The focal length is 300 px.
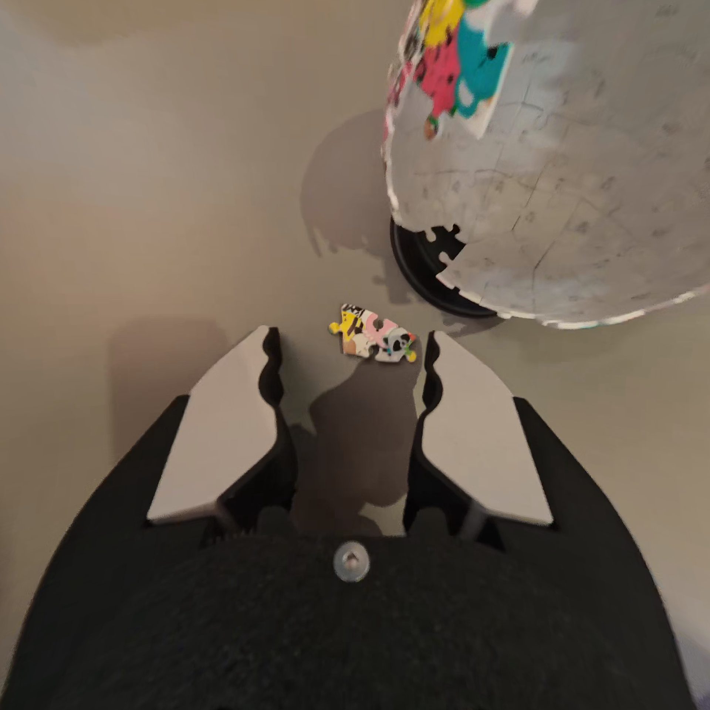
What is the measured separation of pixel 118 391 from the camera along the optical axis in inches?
5.17

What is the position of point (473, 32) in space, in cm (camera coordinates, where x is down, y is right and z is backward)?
(-6.6, 2.4, -6.1)

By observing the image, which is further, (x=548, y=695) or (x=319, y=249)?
(x=319, y=249)

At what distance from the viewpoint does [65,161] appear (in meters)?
0.141

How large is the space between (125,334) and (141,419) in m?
0.039

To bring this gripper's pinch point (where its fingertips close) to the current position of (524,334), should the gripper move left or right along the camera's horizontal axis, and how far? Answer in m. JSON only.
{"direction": "right", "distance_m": 0.094}

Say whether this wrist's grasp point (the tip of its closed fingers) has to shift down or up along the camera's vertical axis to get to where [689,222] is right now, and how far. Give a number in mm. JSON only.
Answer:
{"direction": "up", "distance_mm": 20}

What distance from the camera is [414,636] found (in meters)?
0.041

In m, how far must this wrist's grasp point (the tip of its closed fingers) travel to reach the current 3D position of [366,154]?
0.103

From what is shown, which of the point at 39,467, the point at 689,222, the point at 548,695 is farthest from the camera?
the point at 39,467

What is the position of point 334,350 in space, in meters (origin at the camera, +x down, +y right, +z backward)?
(-0.002, -0.010, -0.148)

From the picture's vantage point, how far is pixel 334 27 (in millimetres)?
172

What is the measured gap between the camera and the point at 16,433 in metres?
0.124

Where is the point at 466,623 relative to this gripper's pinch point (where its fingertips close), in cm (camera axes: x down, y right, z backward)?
(4.9, 1.6, 10.0)

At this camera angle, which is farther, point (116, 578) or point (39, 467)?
point (39, 467)

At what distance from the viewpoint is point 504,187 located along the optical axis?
77 mm

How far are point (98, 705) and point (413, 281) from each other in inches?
6.08

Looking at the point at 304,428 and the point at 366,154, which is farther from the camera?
the point at 366,154

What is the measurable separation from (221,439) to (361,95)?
7.74 inches

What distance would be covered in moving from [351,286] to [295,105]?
4.15 inches

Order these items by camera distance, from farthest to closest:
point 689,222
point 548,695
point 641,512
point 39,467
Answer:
point 641,512
point 39,467
point 689,222
point 548,695

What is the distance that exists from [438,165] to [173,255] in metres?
0.125

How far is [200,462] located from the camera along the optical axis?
0.068m

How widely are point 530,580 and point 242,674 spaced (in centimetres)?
4.3

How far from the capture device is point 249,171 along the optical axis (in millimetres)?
154

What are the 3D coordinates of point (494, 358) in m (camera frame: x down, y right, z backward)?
(0.002, 0.075, -0.160)

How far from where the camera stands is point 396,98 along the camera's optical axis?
8.3 cm
